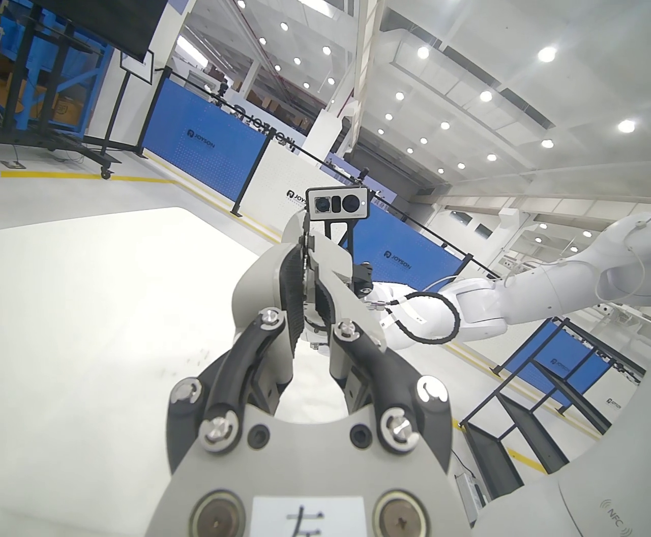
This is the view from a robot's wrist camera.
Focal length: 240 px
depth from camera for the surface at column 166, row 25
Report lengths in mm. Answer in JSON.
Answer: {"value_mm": 2416}
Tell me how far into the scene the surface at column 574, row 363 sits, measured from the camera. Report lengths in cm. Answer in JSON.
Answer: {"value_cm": 355.7}
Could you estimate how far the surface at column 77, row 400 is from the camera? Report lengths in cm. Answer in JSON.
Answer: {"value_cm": 21.5}
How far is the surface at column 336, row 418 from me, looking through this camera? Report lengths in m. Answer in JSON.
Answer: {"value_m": 0.403}
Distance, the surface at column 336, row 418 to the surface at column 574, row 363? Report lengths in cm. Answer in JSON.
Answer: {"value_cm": 533.5}
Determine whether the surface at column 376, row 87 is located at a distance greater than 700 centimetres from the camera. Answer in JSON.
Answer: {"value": false}
